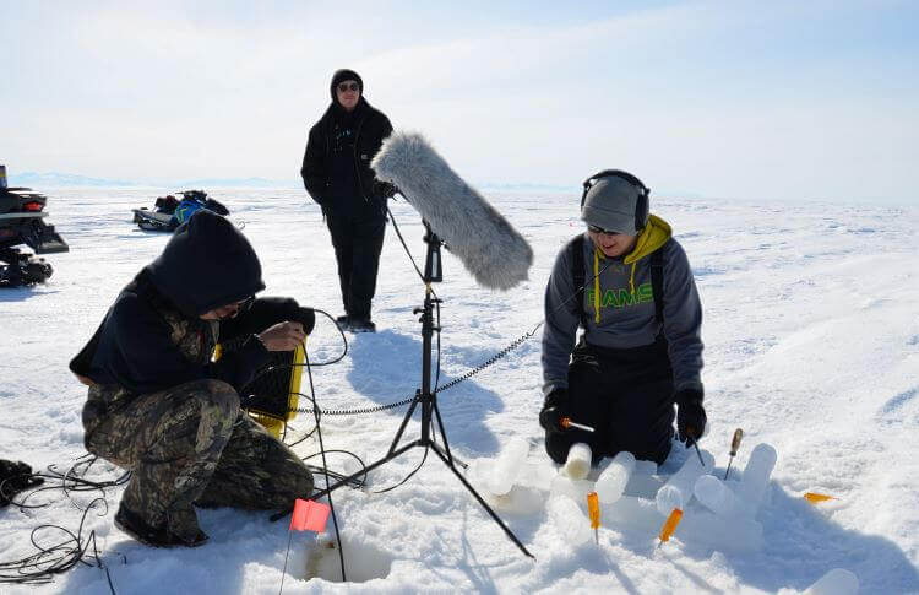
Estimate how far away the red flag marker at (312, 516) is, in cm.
233.0
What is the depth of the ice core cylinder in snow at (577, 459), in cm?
291.8
